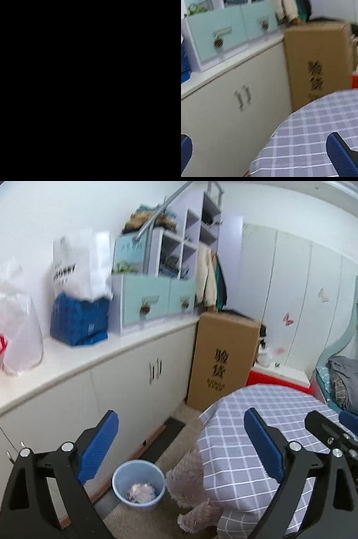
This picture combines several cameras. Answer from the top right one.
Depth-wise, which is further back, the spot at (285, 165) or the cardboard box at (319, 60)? The cardboard box at (319, 60) is the more distant one.
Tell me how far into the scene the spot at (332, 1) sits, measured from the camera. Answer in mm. It's roughly 1455 mm from the lens.
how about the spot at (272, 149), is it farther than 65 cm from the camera No
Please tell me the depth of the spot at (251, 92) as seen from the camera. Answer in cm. Looks like 99.8 cm.
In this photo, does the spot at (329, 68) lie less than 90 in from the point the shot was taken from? Yes
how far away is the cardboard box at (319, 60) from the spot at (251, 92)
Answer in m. Just about 0.505 m.
